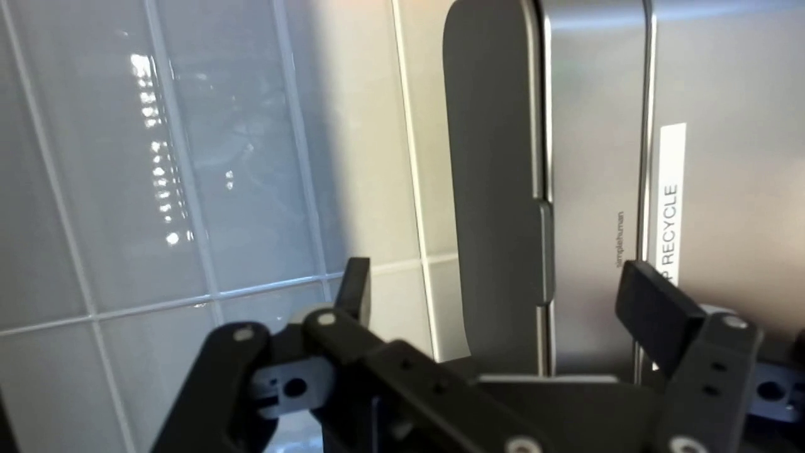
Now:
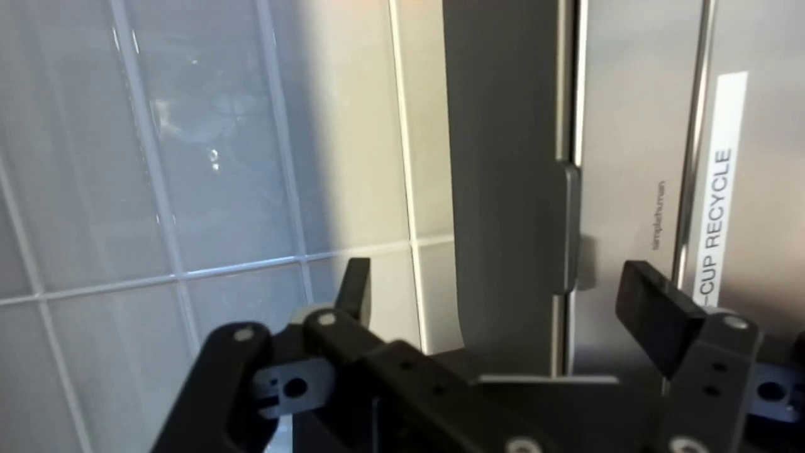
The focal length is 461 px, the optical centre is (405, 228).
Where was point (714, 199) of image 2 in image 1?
[666, 224]
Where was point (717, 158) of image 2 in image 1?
[665, 192]
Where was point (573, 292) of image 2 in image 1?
[552, 303]
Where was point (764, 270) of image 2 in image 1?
[715, 281]
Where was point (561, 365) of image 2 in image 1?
[546, 367]
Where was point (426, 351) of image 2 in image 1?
[438, 359]
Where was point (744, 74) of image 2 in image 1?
[683, 124]
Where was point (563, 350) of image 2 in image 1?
[547, 355]
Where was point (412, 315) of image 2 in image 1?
[424, 327]
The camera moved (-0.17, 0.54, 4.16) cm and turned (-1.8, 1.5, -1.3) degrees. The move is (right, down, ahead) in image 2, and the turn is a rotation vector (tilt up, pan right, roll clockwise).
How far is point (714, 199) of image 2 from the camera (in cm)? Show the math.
In image 1: (666, 224)
Lens distortion: small
With the camera's turn undone = (666, 224) rotated by (1.8, -1.5, 1.3) degrees = (651, 215)
Shift in x = 651 - 714 = -63 px
Pixels from centre = 651 - 405 = 246 px
Depth = (focal length * move right - pixels from centre * move ahead) / shift = (461 * (-0.17) - 246 * 4.16) / (-63) = (-78.37 - 1023.36) / (-63) = -1101.73 / (-63) = 17.5 cm
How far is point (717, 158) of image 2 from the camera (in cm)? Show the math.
In image 1: (665, 192)
Lens distortion: small
With the camera's turn undone = (665, 192) rotated by (1.8, -1.5, 1.3) degrees = (651, 184)
Shift in x = 651 - 717 = -66 px
Pixels from centre = 651 - 405 = 246 px
Depth = (focal length * move right - pixels from centre * move ahead) / shift = (461 * (-0.17) - 246 * 4.16) / (-66) = (-78.37 - 1023.36) / (-66) = -1101.73 / (-66) = 16.7 cm
